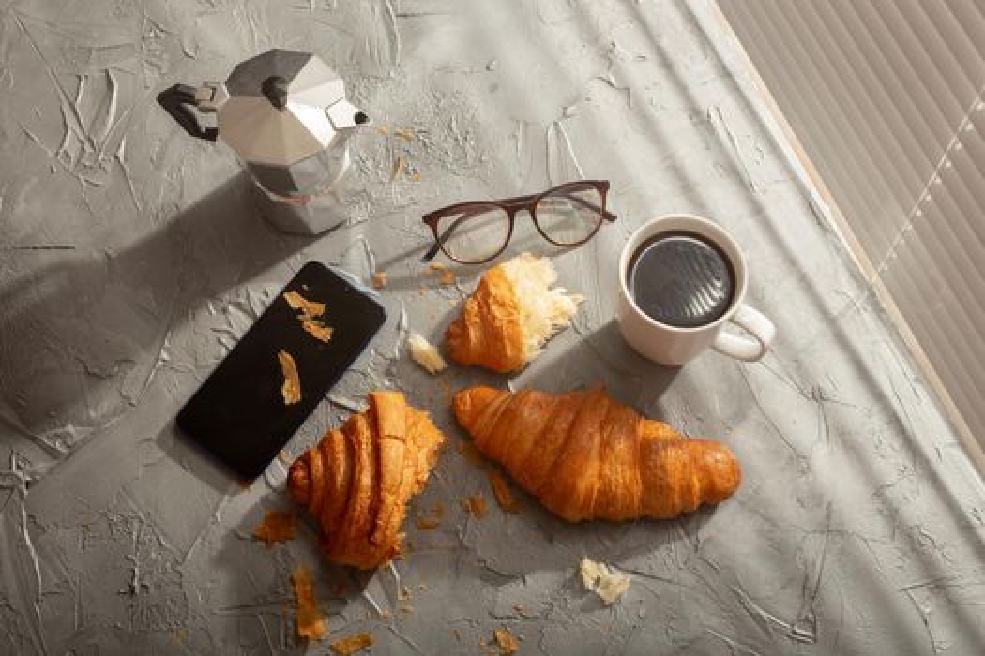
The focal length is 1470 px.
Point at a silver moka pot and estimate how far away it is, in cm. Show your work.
Location: (280, 132)
Edges: (229, 75), (344, 218)
Apparent size = sqrt((344 - 229)^2 + (218 - 75)^2) = 184 px
Physical size ≈ 11.7 cm
Distance = focal length * physical size / apparent size = 1470 * 11.7 / 184 = 93.5 cm
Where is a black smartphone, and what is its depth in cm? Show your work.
Location: (282, 370)
Edges: (211, 450), (355, 283)
Apparent size = sqrt((355 - 211)^2 + (450 - 283)^2) = 221 px
Physical size ≈ 14.8 cm
Distance = focal length * physical size / apparent size = 1470 * 14.8 / 221 = 98.4 cm
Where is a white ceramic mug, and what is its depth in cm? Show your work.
Location: (697, 336)
Edges: (629, 238), (743, 358)
Apparent size = sqrt((743 - 629)^2 + (358 - 238)^2) = 166 px
Physical size ≈ 10.5 cm
Distance = focal length * physical size / apparent size = 1470 * 10.5 / 166 = 93.0 cm
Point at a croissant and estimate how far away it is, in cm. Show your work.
Location: (597, 454)
Edges: (454, 413), (732, 492)
Apparent size = sqrt((732 - 454)^2 + (492 - 413)^2) = 289 px
Physical size ≈ 18.4 cm
Distance = focal length * physical size / apparent size = 1470 * 18.4 / 289 = 93.6 cm
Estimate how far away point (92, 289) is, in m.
1.020
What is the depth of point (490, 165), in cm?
103.7
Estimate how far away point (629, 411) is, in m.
0.956
